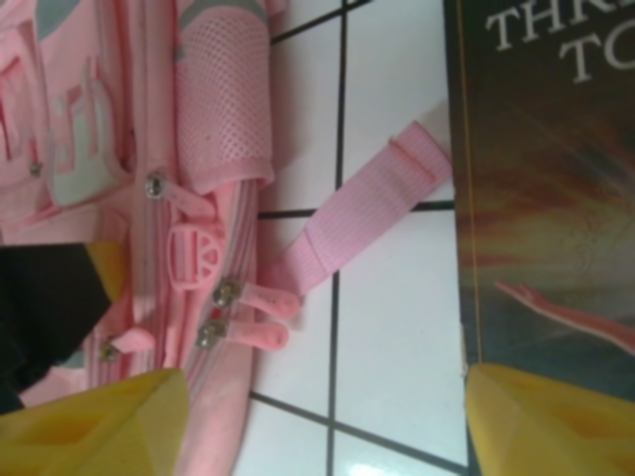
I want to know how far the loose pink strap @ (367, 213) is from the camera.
roughly 17.8 centimeters
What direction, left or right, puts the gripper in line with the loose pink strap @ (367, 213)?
right
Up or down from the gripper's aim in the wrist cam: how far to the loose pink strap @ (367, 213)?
up: 0.4 centimeters
